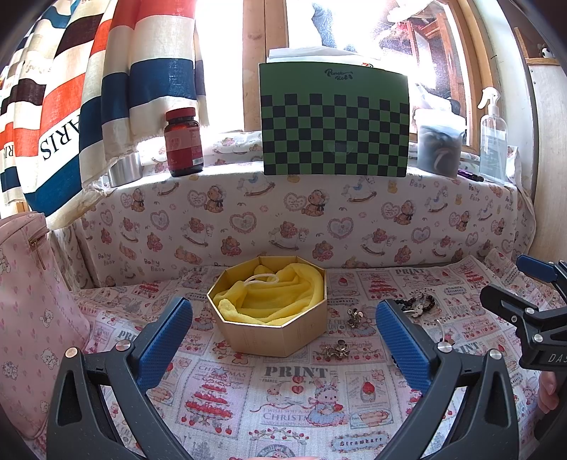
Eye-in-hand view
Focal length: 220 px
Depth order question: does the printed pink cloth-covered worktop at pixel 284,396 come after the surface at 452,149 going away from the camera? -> No.
